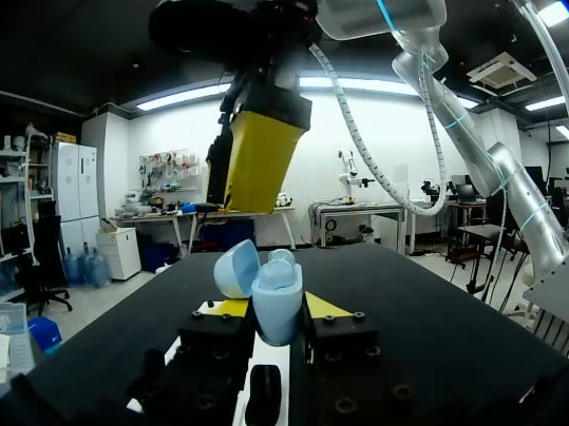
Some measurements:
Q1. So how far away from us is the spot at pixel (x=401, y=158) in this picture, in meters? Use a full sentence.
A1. The depth of the spot at pixel (x=401, y=158) is 3.035 meters.

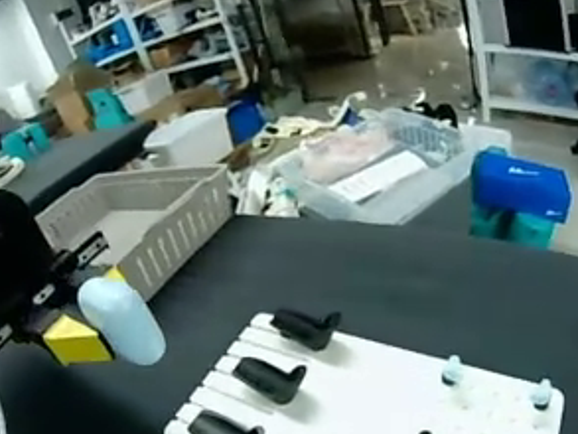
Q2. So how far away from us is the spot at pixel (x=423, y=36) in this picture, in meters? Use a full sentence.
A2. The depth of the spot at pixel (x=423, y=36) is 4.877 meters.

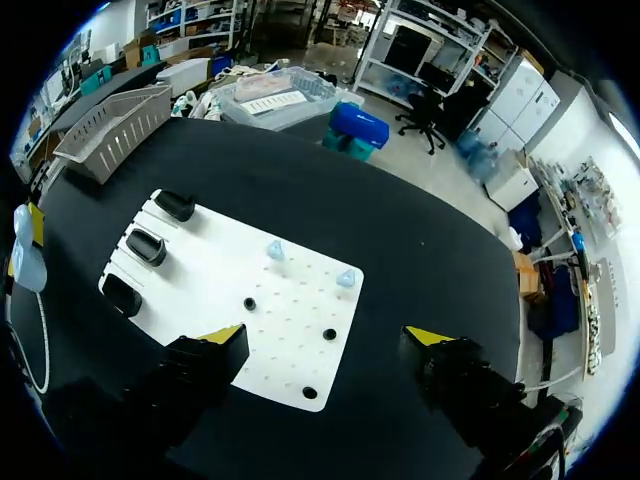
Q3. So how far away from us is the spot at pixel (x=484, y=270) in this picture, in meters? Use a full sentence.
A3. The depth of the spot at pixel (x=484, y=270) is 0.299 meters.

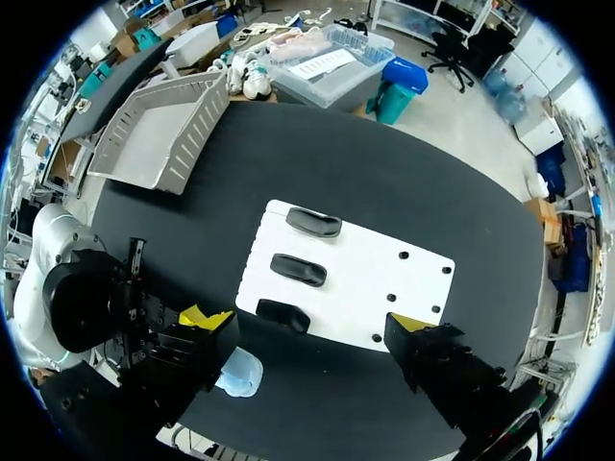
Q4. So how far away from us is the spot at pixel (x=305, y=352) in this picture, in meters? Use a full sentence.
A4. The depth of the spot at pixel (x=305, y=352) is 0.256 meters.

